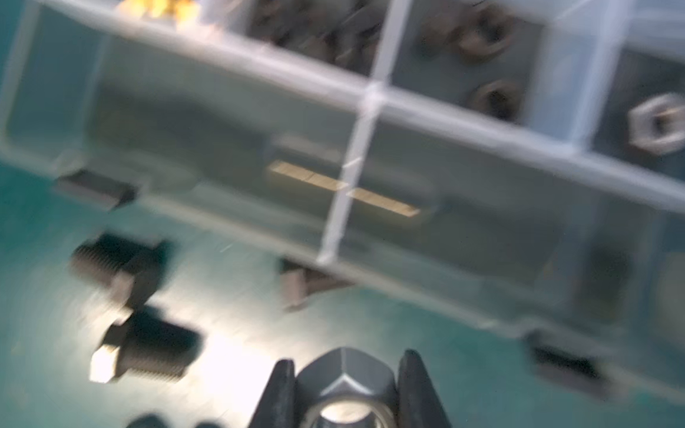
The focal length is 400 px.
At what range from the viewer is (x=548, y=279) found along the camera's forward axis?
0.202 meters

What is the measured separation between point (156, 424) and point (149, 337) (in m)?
0.043

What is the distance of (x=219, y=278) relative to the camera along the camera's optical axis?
206 millimetres

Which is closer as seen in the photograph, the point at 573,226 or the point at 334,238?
the point at 334,238

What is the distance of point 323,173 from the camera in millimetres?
200

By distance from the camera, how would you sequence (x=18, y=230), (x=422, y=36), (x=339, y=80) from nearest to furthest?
1. (x=339, y=80)
2. (x=422, y=36)
3. (x=18, y=230)

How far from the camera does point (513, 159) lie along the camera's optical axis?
0.648 ft

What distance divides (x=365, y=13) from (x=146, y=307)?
0.179m

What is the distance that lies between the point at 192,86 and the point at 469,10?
140mm

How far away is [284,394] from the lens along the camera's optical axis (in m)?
0.084

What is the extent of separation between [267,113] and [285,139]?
1.6cm

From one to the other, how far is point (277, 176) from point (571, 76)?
134 millimetres

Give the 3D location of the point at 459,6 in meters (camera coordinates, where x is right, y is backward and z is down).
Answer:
(0.054, -0.179, -0.090)

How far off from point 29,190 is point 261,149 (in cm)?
12.7

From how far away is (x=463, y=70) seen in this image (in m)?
0.193

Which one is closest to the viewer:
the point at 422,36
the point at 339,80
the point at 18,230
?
the point at 339,80

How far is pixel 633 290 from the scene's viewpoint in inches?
7.87

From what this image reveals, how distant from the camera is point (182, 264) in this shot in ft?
0.674

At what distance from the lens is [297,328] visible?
20.7cm

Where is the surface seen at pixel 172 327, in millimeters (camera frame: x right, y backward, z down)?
(-89, -208, 54)

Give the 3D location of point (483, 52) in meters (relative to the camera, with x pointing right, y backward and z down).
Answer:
(0.065, -0.182, -0.071)

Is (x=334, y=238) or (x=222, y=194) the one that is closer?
(x=334, y=238)

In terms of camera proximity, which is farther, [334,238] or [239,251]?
[239,251]
